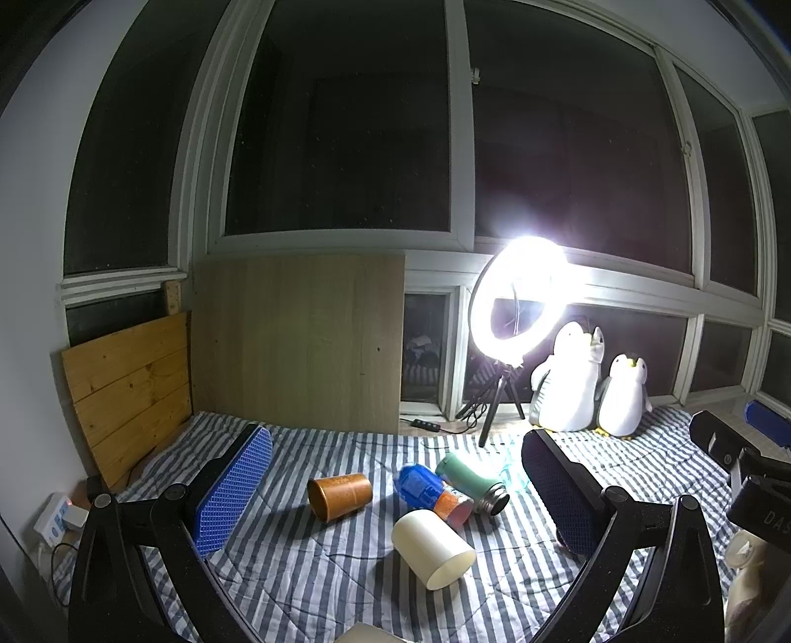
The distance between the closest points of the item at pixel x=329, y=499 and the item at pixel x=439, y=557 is 8.9cm.
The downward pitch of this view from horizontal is 11 deg.
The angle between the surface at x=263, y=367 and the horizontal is 77 deg.
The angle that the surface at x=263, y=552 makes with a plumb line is 90 deg.
